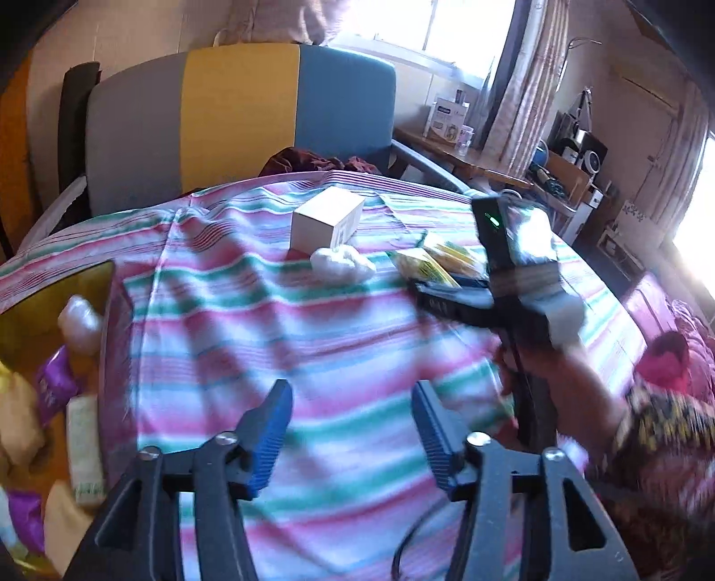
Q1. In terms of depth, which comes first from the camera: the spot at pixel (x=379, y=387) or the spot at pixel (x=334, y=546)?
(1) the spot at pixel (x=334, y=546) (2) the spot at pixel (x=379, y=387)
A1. 1

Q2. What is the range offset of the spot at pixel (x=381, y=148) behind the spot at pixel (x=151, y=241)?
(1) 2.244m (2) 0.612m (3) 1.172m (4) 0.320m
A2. 2

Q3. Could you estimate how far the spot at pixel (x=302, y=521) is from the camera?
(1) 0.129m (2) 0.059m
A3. 1

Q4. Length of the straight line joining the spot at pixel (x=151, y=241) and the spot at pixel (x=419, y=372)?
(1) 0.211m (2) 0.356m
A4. 2

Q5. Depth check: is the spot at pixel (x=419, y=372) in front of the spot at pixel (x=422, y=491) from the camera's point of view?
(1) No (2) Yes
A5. 1

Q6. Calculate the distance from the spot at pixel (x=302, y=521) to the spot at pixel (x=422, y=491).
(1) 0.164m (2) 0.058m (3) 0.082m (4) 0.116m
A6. 3

